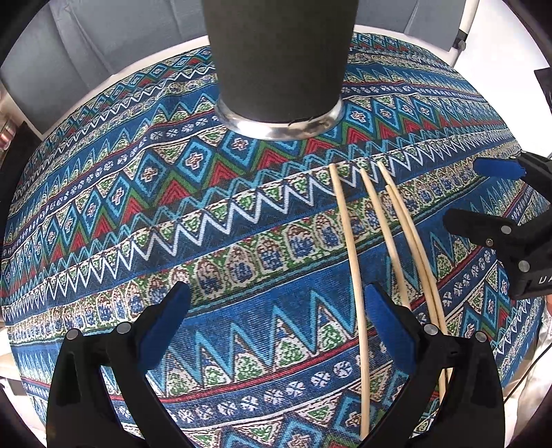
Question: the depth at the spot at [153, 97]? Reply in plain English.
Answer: The range from the camera to the spot at [153, 97] is 0.188 m.

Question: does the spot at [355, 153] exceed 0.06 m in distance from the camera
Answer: Yep.

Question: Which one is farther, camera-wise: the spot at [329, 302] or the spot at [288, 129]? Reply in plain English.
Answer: Of the spot at [329, 302] and the spot at [288, 129], the camera is farther from the spot at [288, 129].

